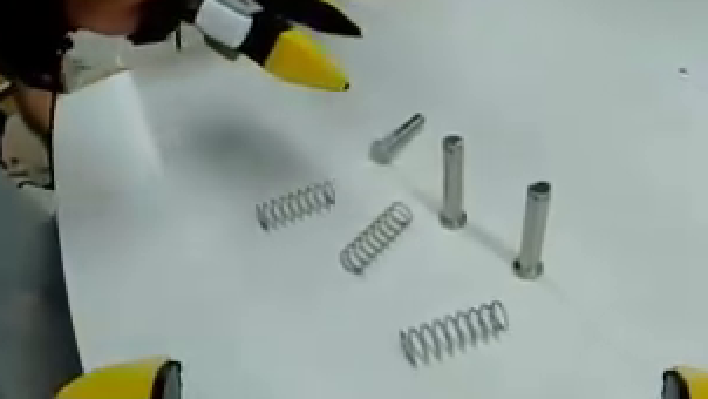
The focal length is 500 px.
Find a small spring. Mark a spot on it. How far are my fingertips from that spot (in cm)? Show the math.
Where the fingertips would meet: at (426, 385), depth ≈ 12.5 cm
Small spring: at (280, 212), depth ≈ 32.4 cm
Ahead = object depth - fingertip depth = 32.4 - 12.5 = 19.9 cm
Right of the fingertips ≈ -9.2 cm
Down from the fingertips ≈ -2.5 cm
Distance = √(ahead² + right² + down²) = √(19.9² + (-9.2)² + (-2.5)²) = 22.1 cm
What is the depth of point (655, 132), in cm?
38.4
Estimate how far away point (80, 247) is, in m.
0.298
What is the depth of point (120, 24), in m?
0.287
